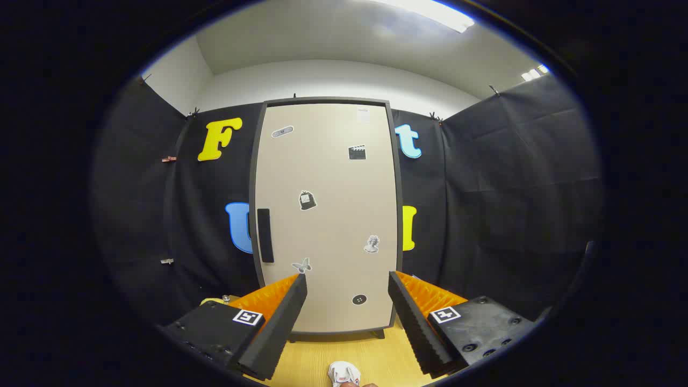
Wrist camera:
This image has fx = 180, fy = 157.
Check whether the distance from the camera to the spot at pixel [420, 160] is below 40cm. (Y/N)
Answer: N.
What's the depth to the black vertical handle at [265, 235] (cm)? Tell me briefly.
Answer: The camera is 35.3cm from the black vertical handle at [265, 235].
Is the spot at pixel [443, 103] nearer the camera than the tall beige shoe cabinet at [328, 215] is? (Y/N)
Answer: N.
Quick one: depth of the spot at pixel [278, 111] (cm)? Tell me briefly.
Answer: It's about 37.4cm away.
What is the depth value of the spot at pixel [228, 294] (cm)? Tell me briefly.
Answer: 68.8cm, roughly.
